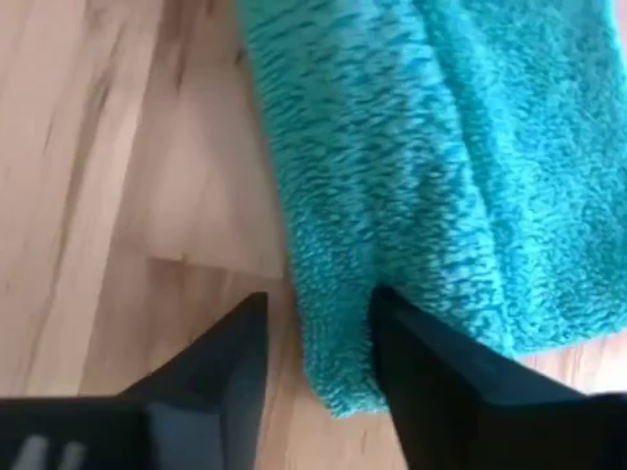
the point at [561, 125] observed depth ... 125 mm.
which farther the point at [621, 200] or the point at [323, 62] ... The point at [621, 200].
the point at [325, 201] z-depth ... 104 mm.
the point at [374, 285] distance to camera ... 105 mm.
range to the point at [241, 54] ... 105 mm.
